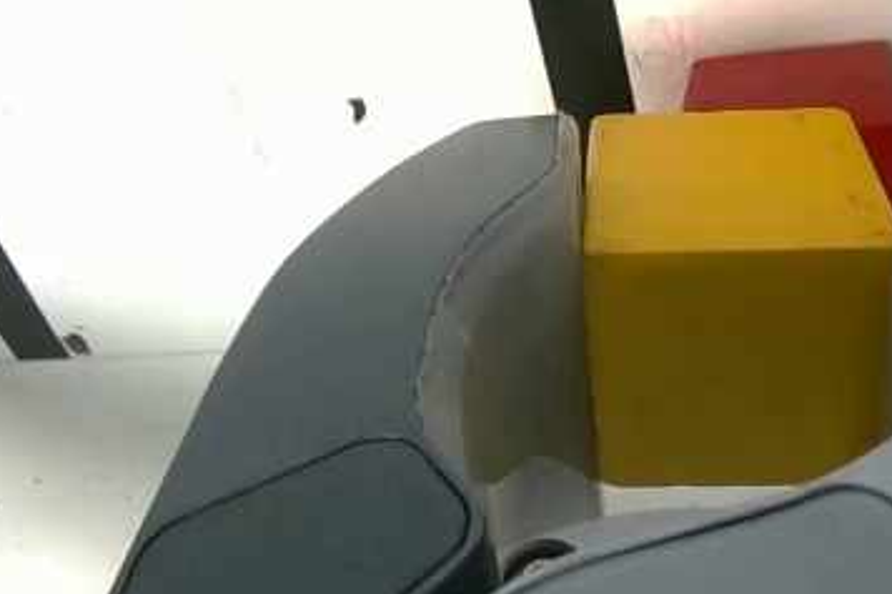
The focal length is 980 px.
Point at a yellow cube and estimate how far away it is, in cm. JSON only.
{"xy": [715, 354], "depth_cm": 12.1}
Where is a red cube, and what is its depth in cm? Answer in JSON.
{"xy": [853, 78], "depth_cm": 18.8}
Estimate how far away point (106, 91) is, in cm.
24.2
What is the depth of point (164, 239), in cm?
26.5
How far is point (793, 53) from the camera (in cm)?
20.2
